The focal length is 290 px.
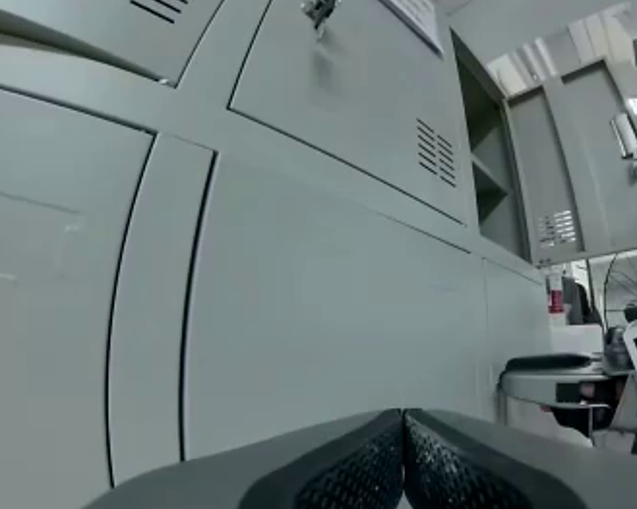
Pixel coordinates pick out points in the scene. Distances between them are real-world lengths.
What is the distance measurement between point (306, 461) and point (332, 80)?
0.800 feet

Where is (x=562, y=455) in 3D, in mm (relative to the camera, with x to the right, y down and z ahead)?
(60, 53, 48)

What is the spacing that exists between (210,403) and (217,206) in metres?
0.094

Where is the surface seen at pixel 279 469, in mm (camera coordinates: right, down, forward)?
(-12, 53, 64)

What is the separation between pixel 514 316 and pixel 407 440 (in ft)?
1.078

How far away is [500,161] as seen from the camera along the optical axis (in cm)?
56.7

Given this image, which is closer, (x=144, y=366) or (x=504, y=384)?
(x=144, y=366)

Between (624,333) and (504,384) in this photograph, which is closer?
(624,333)

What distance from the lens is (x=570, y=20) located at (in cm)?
82.8

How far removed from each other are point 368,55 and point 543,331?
500 millimetres

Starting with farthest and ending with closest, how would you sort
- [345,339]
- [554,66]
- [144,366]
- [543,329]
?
[554,66], [543,329], [345,339], [144,366]

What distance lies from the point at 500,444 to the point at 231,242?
0.468ft

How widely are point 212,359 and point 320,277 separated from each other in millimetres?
75

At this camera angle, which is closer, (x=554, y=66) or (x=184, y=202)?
(x=184, y=202)

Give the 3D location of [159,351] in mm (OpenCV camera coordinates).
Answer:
(-70, 40, 122)

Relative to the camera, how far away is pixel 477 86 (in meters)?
0.536

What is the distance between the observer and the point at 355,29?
0.250 m

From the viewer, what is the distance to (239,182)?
160 mm

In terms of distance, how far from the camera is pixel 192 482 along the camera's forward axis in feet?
0.190

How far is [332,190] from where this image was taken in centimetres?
19.5

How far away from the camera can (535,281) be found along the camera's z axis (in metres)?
0.413

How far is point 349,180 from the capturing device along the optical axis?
0.675ft

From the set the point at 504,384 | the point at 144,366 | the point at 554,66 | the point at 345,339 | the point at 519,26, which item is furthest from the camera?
the point at 554,66
